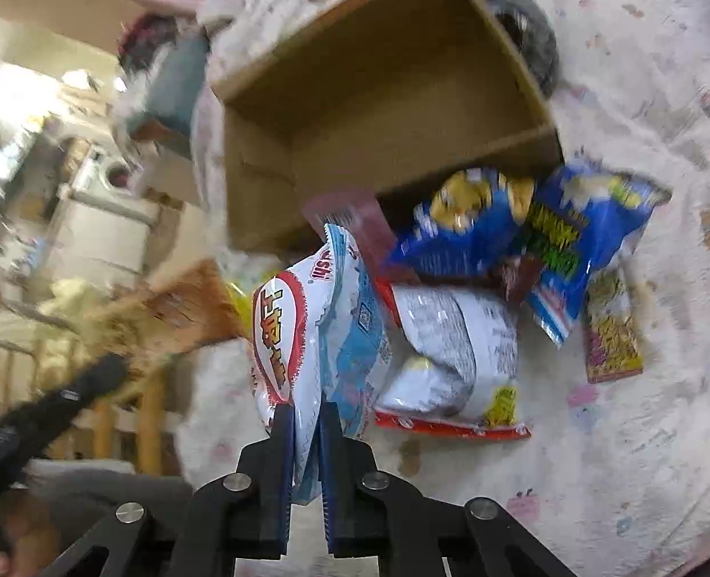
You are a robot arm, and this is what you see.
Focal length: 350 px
1. what depth is the spot at pixel 24,250 at
A rough figure will do.
1.9 meters
2. Can you see whether the spot at pixel 110,191 or the spot at pixel 34,366 is farther from the camera?
the spot at pixel 110,191
3. depth of the spot at pixel 87,233
A rough figure will do.
2.1 meters
